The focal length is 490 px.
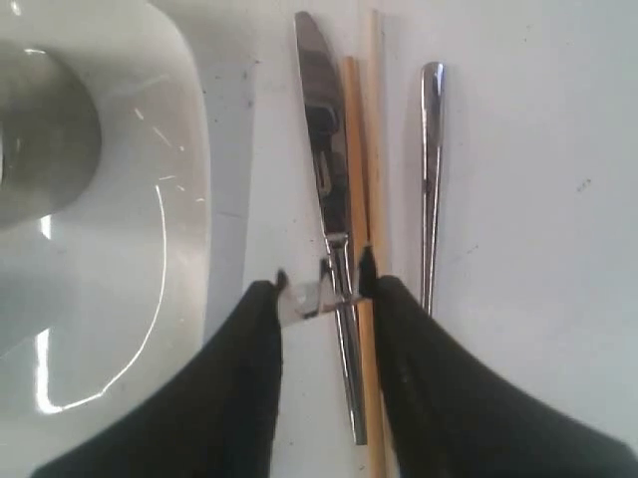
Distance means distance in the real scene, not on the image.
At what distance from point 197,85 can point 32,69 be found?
7.0 centimetres

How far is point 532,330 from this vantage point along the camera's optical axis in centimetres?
23.8

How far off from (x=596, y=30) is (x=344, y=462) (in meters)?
0.24

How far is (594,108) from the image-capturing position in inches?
8.98

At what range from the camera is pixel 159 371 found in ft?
0.79

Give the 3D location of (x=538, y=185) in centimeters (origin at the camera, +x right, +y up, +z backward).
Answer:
(10.3, 1.5, -23.2)

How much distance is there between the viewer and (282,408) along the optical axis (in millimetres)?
243

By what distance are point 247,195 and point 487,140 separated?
11.5 centimetres

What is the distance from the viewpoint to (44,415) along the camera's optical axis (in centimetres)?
24.3

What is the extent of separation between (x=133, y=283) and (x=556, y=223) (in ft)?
0.67

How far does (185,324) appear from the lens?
23.8cm

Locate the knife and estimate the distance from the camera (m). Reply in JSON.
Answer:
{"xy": [321, 119], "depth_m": 0.225}

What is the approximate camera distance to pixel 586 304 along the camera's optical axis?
0.24m

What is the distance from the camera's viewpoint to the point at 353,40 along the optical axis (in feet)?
0.74

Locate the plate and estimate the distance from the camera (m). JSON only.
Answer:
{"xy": [151, 199], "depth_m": 0.233}

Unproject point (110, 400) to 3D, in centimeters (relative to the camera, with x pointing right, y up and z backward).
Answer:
(-10.1, -9.0, -24.2)
